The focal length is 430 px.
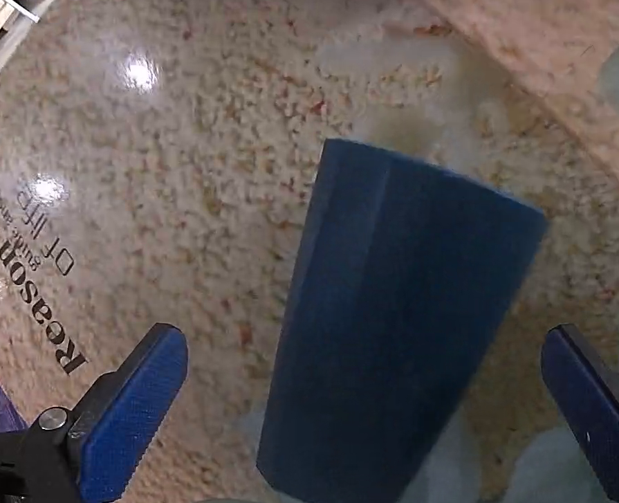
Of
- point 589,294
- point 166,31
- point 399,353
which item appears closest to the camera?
point 399,353

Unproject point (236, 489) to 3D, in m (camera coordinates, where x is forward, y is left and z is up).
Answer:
(0.187, 0.040, -0.119)

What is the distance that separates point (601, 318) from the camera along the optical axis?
157mm

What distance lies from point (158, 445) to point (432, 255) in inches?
6.87

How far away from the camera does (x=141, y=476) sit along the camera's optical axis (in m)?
0.196

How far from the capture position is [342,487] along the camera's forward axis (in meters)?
0.123

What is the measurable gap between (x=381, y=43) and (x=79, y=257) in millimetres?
182

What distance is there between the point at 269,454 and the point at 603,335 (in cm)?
15.1

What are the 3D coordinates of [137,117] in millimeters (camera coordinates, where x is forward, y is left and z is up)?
(192, 87, 63)

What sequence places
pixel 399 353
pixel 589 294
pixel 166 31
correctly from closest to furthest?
1. pixel 399 353
2. pixel 589 294
3. pixel 166 31

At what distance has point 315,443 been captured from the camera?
121 millimetres

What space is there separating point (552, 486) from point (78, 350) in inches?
9.82

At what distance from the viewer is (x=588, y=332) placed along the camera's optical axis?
0.520ft

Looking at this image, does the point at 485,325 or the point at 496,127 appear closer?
the point at 485,325

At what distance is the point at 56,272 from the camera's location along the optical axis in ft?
0.660

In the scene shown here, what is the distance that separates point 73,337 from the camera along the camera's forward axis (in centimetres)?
20.0

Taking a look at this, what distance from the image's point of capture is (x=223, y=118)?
0.603ft

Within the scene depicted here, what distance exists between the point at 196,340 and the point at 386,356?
0.350 ft

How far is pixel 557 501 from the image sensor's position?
0.161 meters

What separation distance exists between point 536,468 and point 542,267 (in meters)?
0.099

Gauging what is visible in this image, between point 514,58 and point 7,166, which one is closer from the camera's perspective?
point 514,58

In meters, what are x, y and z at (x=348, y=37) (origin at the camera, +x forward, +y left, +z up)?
(0.174, -0.016, 0.096)

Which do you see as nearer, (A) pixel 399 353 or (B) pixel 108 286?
(A) pixel 399 353
